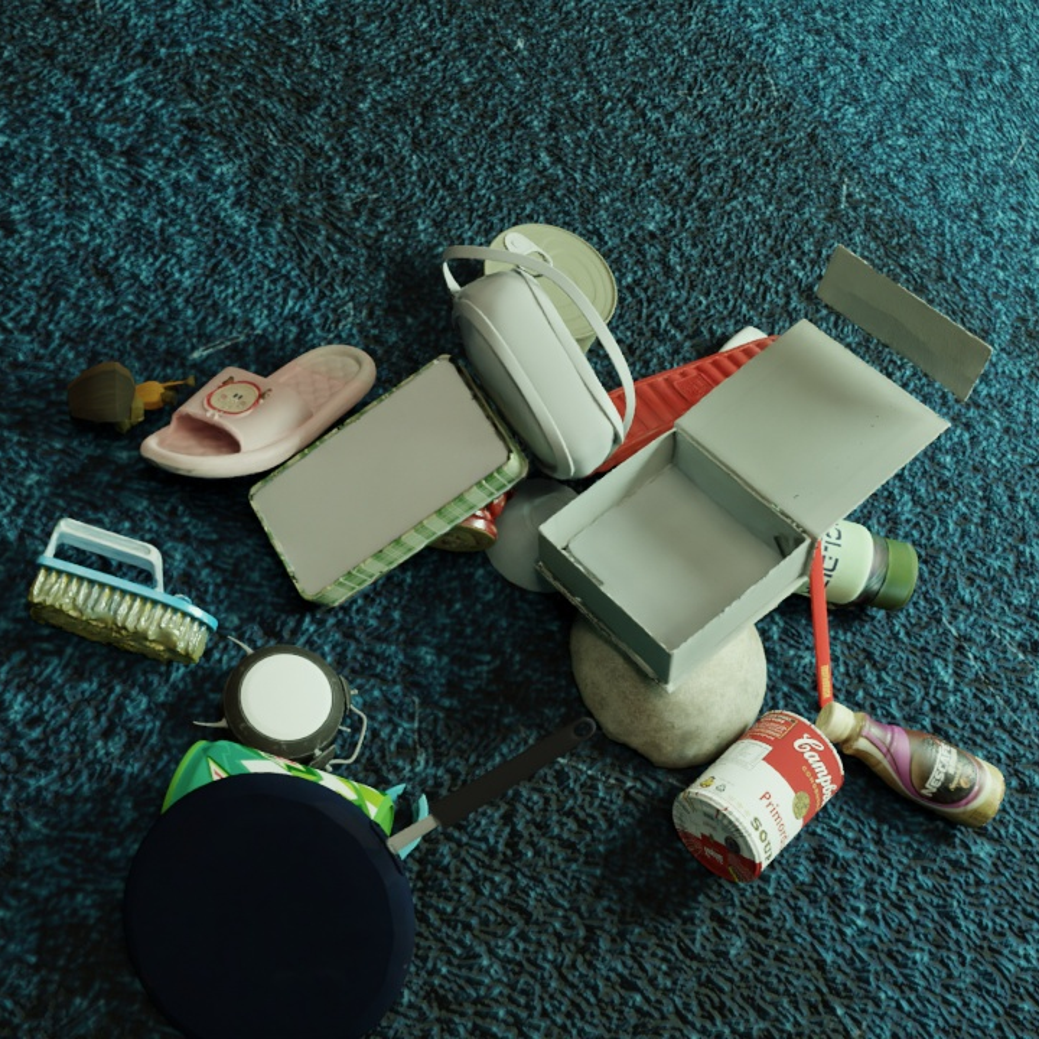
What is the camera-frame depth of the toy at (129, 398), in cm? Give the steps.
Edge pixels: (68, 409), (195, 383)
Real size across the line of sight ≈ 10.4 cm
Apparent size = √((195 − 68)² + (409 − 383)²) = 130 px
Focal length ≈ 1320 px
Distance = focal length × real size ÷ apparent size = 1320 × 10.4 ÷ 130 = 105.6 cm
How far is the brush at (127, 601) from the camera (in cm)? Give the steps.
Edge pixels: (37, 562), (217, 620)
Real size across the line of sight ≈ 14.1 cm
Apparent size = √((217 − 37)² + (620 − 562)²) = 189 px
Distance = focal length × real size ÷ apparent size = 1320 × 14.1 ÷ 189 = 98.5 cm
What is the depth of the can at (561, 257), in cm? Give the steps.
Edge pixels: (502, 231), (613, 316)
Real size across the line of sight ≈ 13.0 cm
Apparent size = √((613 − 502)² + (316 − 231)²) = 140 px
Distance = focal length × real size ÷ apparent size = 1320 × 13.0 ÷ 140 = 122.6 cm
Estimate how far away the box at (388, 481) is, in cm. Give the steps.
Edge pixels: (279, 557), (492, 409)
Real size across the line of sight ≈ 20.5 cm
Apparent size = √((492 − 279)² + (557 − 409)²) = 259 px
Distance = focal length × real size ÷ apparent size = 1320 × 20.5 ÷ 259 = 104.5 cm
